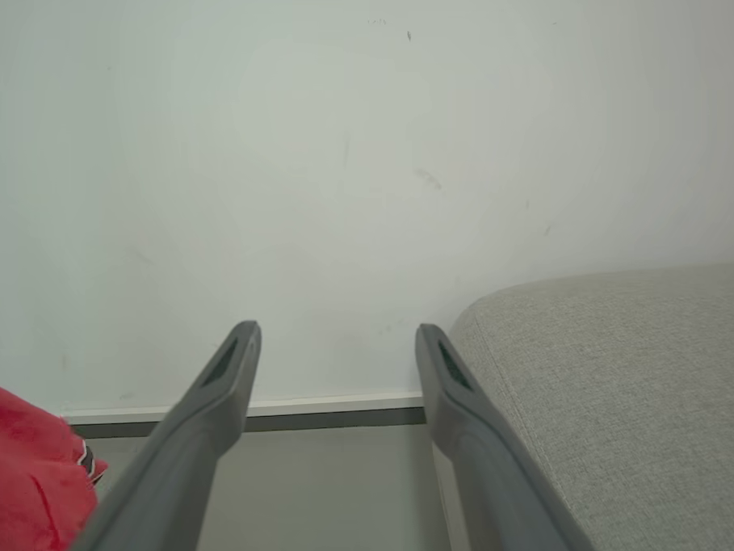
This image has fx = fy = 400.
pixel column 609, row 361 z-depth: 295 millimeters
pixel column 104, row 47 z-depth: 456 millimeters
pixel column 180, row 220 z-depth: 543 millimeters
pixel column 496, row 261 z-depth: 574 millimeters
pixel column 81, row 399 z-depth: 677 millimeters
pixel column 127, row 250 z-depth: 560 millimeters
